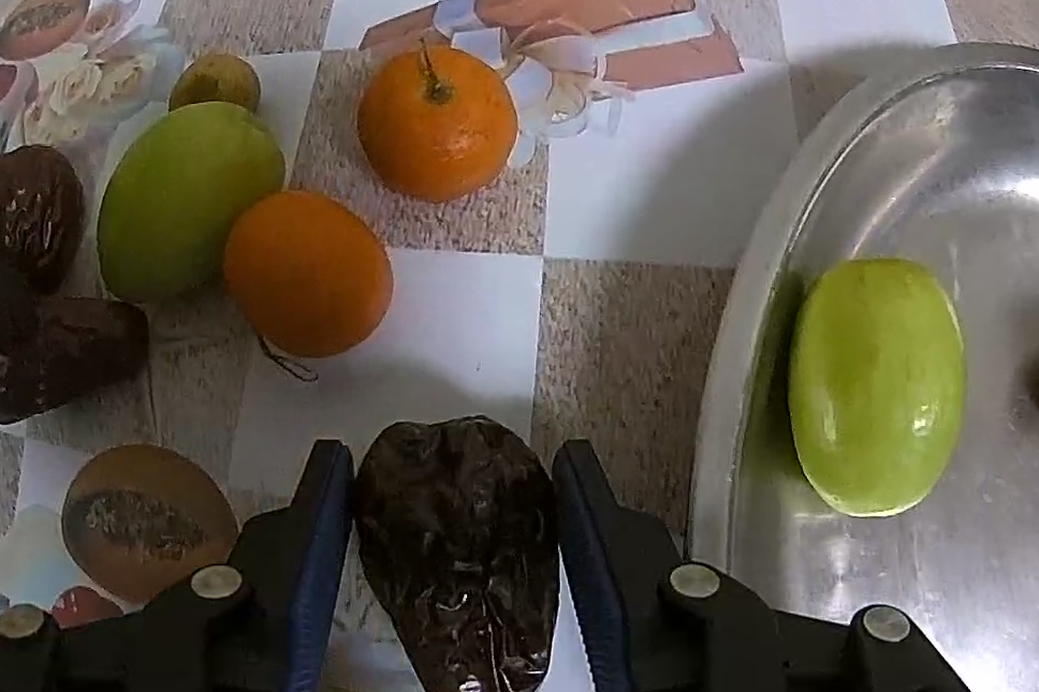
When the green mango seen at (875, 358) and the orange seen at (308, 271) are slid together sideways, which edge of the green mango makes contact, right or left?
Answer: left
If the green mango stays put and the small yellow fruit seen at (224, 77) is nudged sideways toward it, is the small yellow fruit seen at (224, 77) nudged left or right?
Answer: right
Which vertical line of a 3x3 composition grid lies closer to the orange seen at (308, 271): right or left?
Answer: left
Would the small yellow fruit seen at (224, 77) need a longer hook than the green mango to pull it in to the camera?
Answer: yes
